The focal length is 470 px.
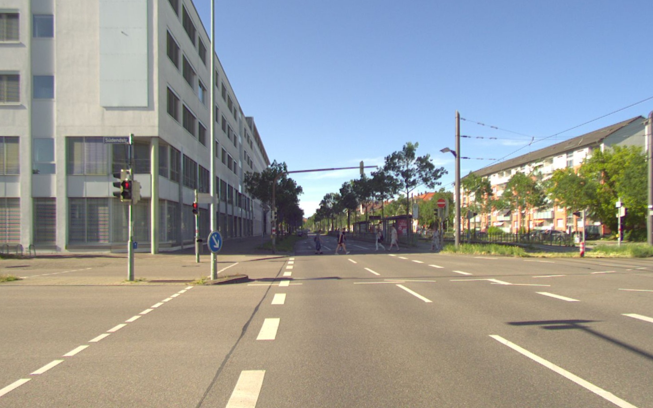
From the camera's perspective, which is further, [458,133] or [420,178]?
[420,178]

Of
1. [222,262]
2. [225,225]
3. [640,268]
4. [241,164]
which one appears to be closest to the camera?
[640,268]

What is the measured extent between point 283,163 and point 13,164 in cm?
2082

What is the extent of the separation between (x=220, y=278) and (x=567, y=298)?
9.18 meters

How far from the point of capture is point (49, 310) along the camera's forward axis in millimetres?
8715

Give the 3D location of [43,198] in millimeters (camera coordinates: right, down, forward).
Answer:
(-16684, -325, 26776)

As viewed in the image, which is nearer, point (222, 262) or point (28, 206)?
point (222, 262)

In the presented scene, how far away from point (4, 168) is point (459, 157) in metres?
26.9

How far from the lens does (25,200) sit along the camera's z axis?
2656 centimetres

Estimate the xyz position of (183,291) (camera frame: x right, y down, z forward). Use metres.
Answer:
(-3.58, 2.12, 11.40)

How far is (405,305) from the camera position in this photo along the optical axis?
30.2 feet

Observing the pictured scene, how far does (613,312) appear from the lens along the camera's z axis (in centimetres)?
843

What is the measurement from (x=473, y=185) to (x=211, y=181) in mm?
29743

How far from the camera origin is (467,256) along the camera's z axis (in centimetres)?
2629

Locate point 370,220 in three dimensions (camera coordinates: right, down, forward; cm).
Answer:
(601, 227, 6459)

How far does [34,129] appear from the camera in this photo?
2697 cm

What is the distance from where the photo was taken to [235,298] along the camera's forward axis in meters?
10.1

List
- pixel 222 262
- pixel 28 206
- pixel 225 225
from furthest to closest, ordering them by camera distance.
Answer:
pixel 225 225 → pixel 28 206 → pixel 222 262

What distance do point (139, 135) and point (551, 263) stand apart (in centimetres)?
2277

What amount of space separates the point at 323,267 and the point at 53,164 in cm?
1830

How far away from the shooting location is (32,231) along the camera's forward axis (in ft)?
87.9

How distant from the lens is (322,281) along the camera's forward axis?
13.7 meters

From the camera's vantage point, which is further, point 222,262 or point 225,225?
point 225,225
